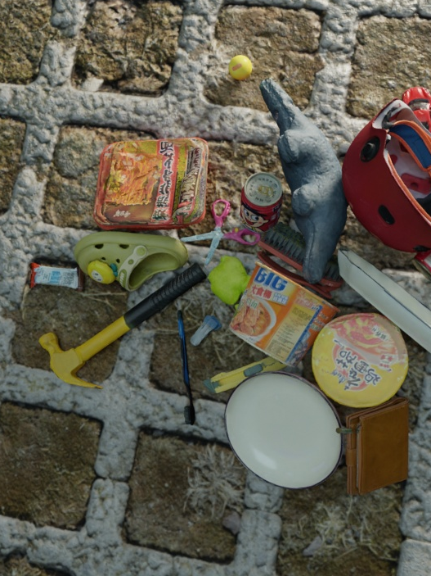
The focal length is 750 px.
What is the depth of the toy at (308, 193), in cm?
117.5
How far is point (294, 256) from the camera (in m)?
1.165
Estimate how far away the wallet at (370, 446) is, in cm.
109.2
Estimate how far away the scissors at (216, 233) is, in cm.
122.9
